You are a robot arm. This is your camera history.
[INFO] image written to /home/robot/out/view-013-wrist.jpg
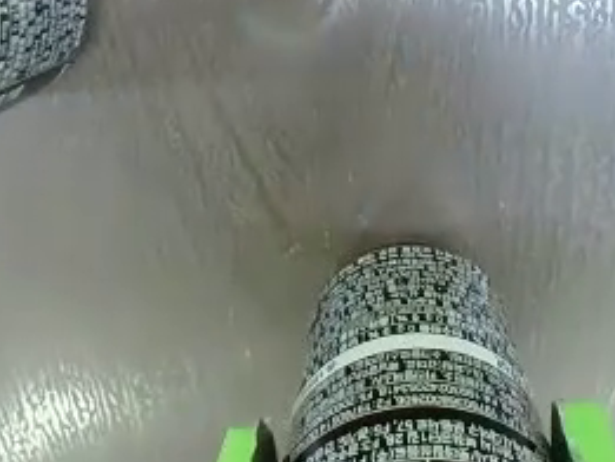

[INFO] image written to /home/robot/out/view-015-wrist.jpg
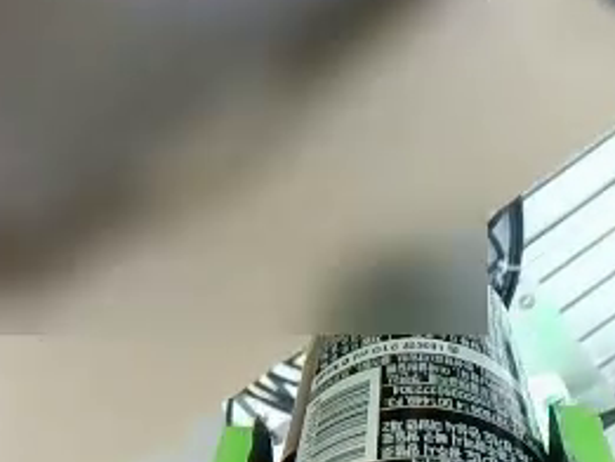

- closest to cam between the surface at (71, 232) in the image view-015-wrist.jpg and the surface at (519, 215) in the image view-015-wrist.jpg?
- the surface at (71, 232) in the image view-015-wrist.jpg
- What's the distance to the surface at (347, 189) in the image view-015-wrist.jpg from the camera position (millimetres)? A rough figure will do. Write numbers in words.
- four hundred nineteen millimetres
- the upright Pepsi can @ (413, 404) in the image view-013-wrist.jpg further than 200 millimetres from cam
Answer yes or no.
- no
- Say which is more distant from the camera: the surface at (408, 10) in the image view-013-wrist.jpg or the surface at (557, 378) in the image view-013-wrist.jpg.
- the surface at (557, 378) in the image view-013-wrist.jpg
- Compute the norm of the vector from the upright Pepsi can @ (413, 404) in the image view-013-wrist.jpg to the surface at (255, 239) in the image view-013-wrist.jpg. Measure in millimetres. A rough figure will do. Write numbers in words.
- eighty-two millimetres
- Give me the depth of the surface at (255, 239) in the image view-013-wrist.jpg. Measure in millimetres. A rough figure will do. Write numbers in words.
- two hundred twenty-three millimetres
